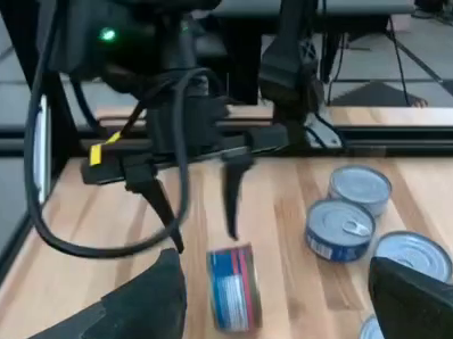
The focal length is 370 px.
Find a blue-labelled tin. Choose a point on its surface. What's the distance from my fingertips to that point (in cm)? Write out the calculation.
Where the fingertips would meet: pixel (283, 269), depth ~ 10.9 cm
Blue-labelled tin: pixel (339, 223), depth ~ 45.9 cm
Ahead = object depth - fingertip depth = 45.9 - 10.9 = 35.0 cm
Right of the fingertips ~ 10.4 cm
Down from the fingertips ~ 0.3 cm
Total distance = sqrt(ahead**2 + right**2 + down**2) = sqrt(35.0**2 + 10.4**2 + 0.3**2) = 36.5 cm
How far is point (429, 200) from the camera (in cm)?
54.6
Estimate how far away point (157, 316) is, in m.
0.081
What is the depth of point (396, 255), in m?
0.422
